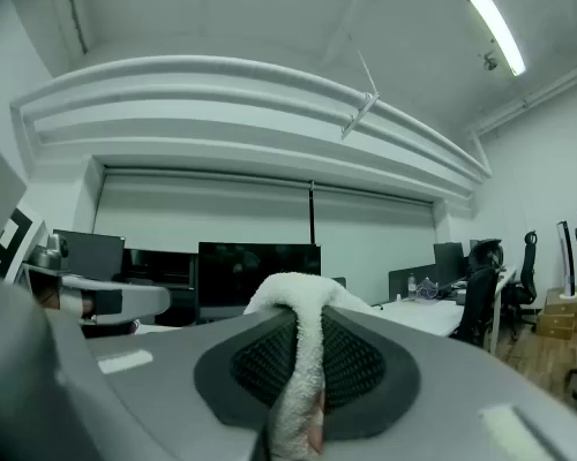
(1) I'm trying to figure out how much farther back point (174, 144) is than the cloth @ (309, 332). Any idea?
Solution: Point (174, 144) is more remote from the camera than the cloth @ (309, 332) by 0.792 metres.
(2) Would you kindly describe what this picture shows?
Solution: A wide-angle view of an office-like room shows a white fluffy cloth draped over a dark, angular item on a grey surface, with monitors, desks and chairs in the background.
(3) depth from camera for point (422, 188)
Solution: The scene depth at point (422, 188) is 1.323 metres.
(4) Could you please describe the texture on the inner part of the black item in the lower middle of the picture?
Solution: It has a mesh-like texture of small, repeating raised or recessed shapes.
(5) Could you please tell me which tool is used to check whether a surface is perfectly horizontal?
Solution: A spirit level
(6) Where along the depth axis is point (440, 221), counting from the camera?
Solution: The z-distance from the camera to point (440, 221) is 1.422 metres.
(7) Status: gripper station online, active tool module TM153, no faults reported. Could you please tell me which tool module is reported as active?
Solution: TM153
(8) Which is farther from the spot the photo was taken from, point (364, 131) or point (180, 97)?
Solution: Of the two, point (364, 131) and point (180, 97), the farther is point (364, 131).
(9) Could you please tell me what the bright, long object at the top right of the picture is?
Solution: It is a tube-shaped ceiling light that is switched on.
